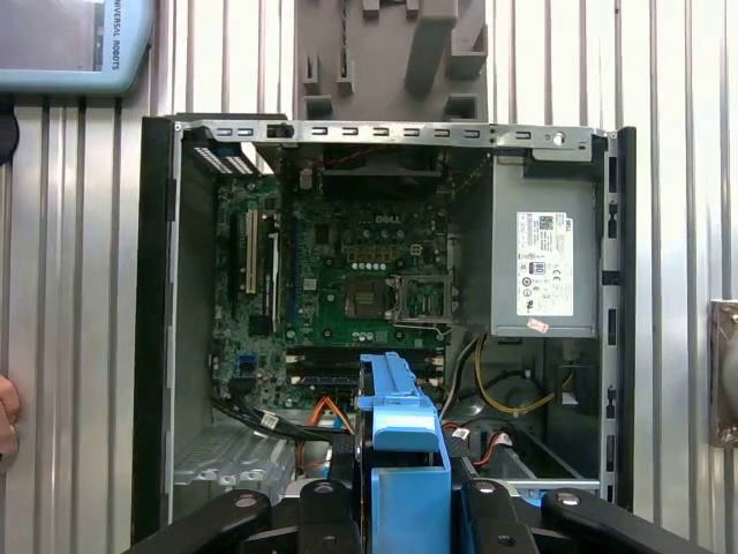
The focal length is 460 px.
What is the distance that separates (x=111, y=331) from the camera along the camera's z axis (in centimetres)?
49.9

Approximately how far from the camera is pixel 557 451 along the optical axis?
0.43 m

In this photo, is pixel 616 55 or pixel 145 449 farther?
pixel 616 55

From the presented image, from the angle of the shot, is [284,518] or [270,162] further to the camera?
[270,162]

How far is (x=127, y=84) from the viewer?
1.561ft

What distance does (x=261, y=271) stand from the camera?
1.565ft

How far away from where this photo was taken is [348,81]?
474mm

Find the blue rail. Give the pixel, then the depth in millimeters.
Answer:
(406, 431), 127 millimeters

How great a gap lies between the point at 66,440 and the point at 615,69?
0.73 metres

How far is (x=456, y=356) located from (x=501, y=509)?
1.275ft

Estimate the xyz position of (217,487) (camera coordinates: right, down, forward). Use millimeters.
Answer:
(-110, 152, 336)

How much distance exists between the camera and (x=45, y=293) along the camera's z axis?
1.636ft

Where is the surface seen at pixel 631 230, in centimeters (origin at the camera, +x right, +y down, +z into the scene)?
(19.1, -3.7, 32.7)

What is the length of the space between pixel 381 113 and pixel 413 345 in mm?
252

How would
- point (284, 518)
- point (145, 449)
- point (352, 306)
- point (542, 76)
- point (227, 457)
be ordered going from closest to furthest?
point (284, 518) < point (145, 449) < point (227, 457) < point (352, 306) < point (542, 76)

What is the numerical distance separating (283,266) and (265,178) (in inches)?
4.60

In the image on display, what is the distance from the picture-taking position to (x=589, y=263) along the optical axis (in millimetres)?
341

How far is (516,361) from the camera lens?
0.49 meters
